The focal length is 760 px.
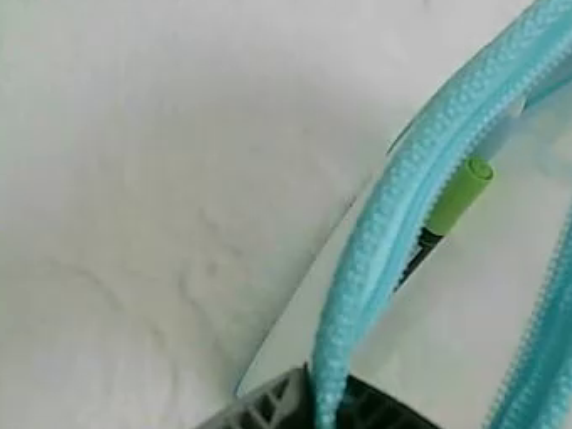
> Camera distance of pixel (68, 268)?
approx. 33.4cm
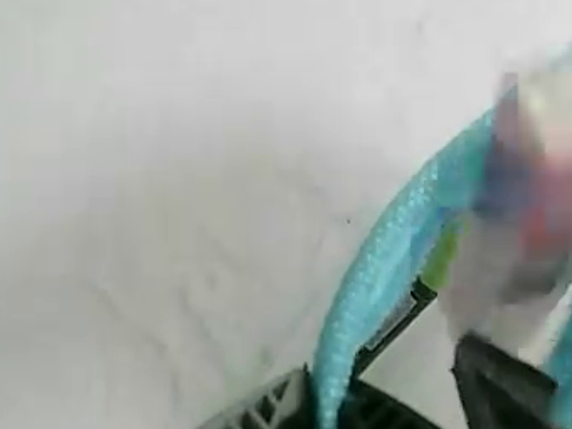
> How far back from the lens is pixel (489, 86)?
approx. 35.4cm
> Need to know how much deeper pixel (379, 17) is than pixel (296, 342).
approx. 5.1cm
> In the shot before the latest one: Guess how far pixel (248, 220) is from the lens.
approx. 32.7cm
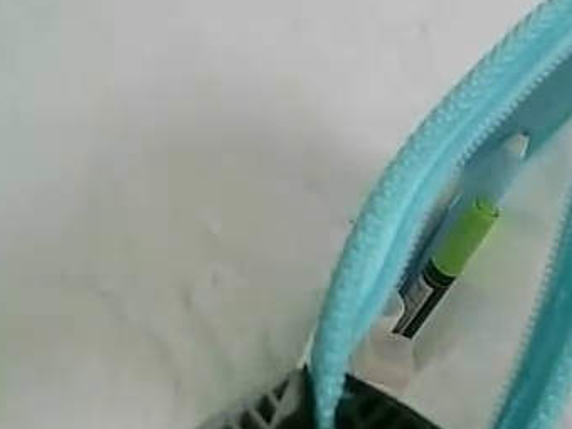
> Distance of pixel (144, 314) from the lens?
approx. 34.2cm
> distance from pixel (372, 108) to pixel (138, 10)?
approx. 13.3cm
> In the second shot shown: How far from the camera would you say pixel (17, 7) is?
approx. 41.2cm
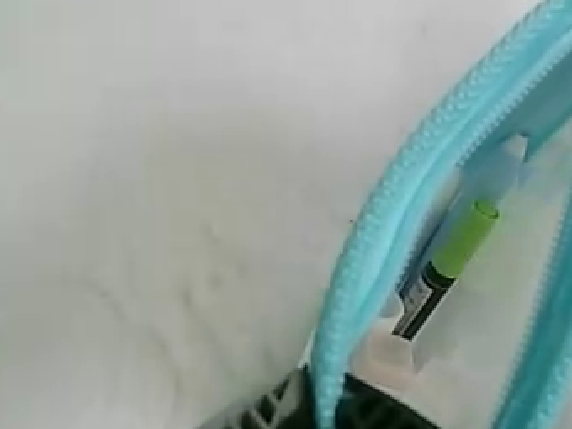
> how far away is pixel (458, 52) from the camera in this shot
approx. 36.3cm
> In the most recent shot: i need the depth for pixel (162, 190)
approx. 36.2cm
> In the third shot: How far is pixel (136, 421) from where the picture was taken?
approx. 32.6cm
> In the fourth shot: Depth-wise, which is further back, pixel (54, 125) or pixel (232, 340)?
pixel (54, 125)
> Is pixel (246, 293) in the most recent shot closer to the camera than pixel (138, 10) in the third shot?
yep
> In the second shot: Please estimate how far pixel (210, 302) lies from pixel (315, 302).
approx. 4.7cm
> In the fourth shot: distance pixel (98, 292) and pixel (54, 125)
approx. 9.0cm
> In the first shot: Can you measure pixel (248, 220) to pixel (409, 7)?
approx. 12.1cm
